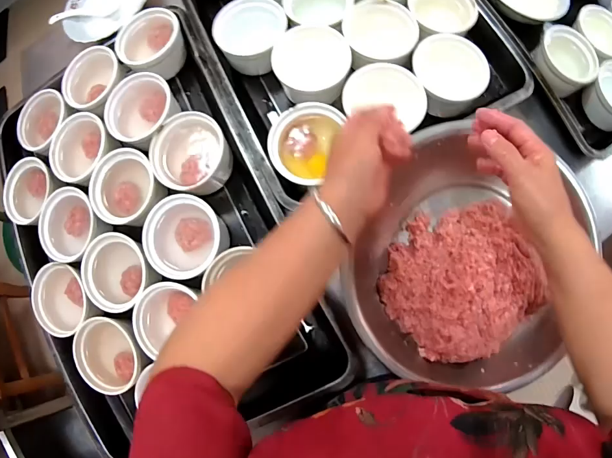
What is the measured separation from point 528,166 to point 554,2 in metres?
0.435

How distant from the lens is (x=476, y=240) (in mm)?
437

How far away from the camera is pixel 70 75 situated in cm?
48.7

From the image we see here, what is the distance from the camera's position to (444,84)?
1.455 feet

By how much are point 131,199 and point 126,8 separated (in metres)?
0.350

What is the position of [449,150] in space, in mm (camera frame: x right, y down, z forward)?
(177, -96, 469)

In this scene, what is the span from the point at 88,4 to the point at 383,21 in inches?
20.28

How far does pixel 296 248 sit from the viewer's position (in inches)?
12.24

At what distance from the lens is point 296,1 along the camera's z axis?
47.7cm

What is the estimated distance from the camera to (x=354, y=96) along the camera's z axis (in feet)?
1.461

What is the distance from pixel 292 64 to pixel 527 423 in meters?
0.446

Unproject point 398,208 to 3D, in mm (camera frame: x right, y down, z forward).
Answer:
(115, -26, 492)

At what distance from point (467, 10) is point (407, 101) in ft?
0.607

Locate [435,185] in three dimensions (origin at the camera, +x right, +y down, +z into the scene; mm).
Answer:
(163, -54, 488)

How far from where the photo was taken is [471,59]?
0.441 m

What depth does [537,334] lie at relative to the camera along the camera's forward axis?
442 mm

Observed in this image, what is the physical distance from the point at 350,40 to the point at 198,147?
0.245 metres

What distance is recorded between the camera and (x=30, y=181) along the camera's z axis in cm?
49.5
